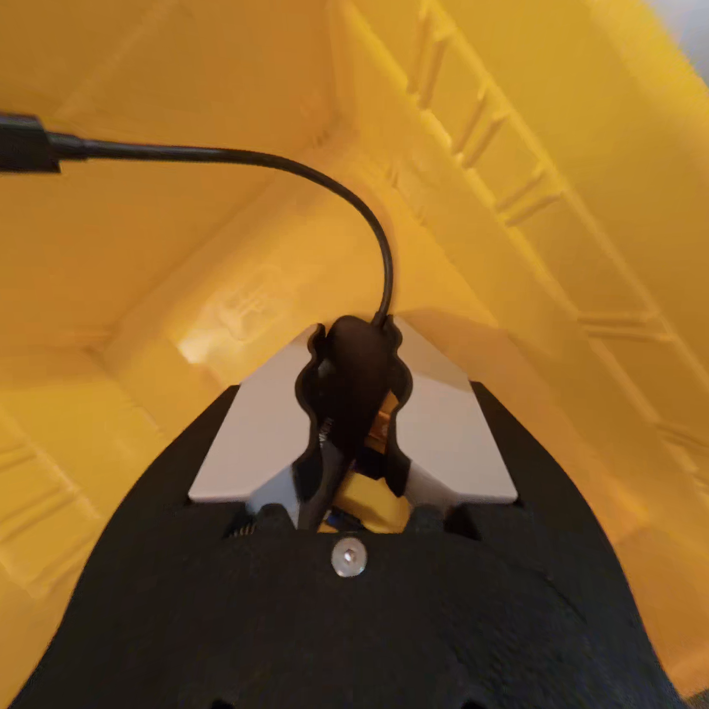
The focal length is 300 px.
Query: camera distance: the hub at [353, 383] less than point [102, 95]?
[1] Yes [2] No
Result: 2
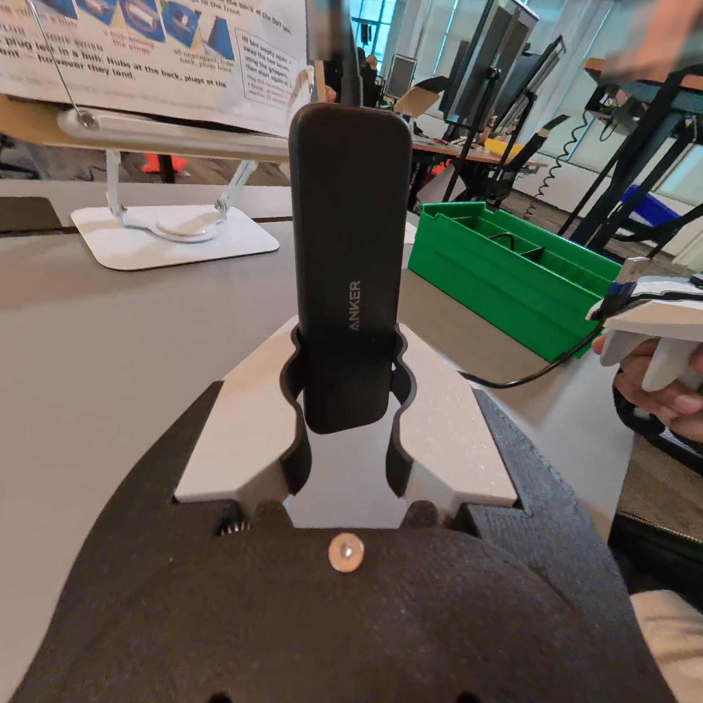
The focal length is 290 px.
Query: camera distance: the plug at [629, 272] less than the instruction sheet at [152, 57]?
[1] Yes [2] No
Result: 1
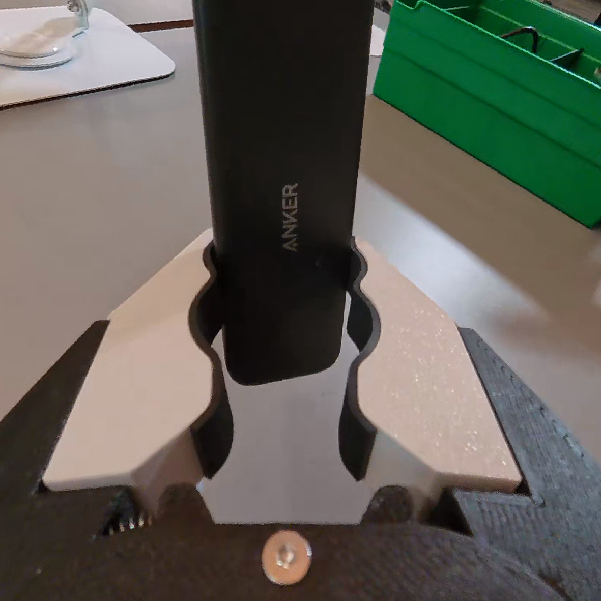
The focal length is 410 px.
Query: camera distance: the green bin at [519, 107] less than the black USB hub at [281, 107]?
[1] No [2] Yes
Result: 1
